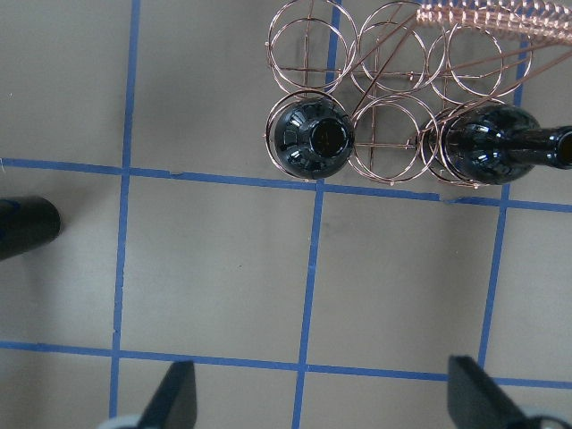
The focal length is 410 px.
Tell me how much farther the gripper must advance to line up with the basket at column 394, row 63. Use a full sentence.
The along-axis distance from the fingertips to the basket at column 394, row 63 works out to 0.369m.

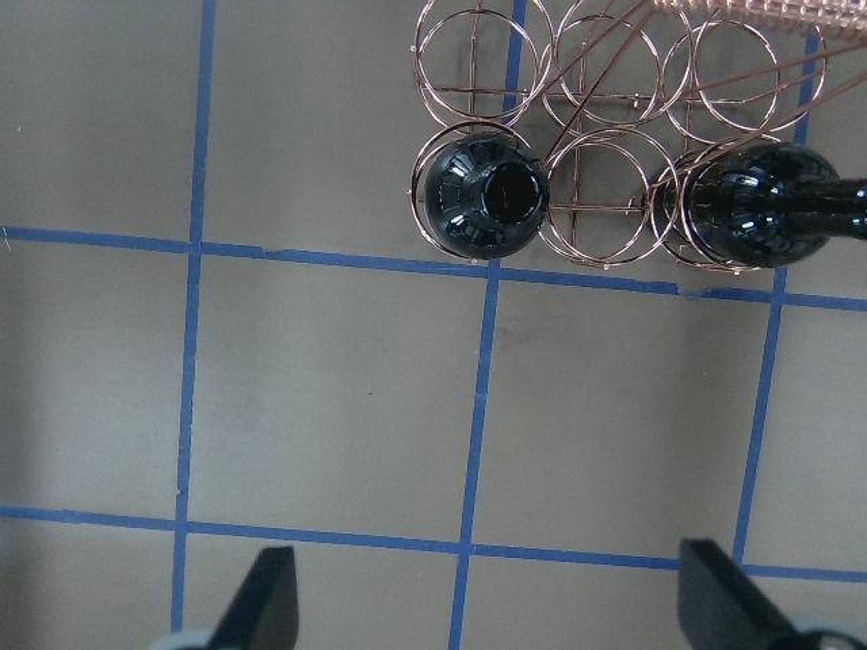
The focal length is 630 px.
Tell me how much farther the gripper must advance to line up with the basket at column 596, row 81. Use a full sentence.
The along-axis distance from the fingertips to the basket at column 596, row 81 works out to 0.359m.

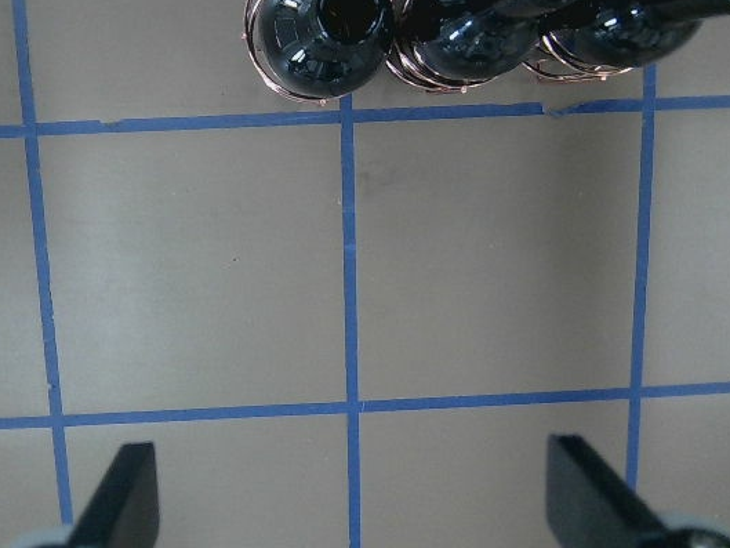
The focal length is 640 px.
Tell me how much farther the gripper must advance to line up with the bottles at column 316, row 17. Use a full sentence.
The along-axis distance from the fingertips to the bottles at column 316, row 17 works out to 0.090m.

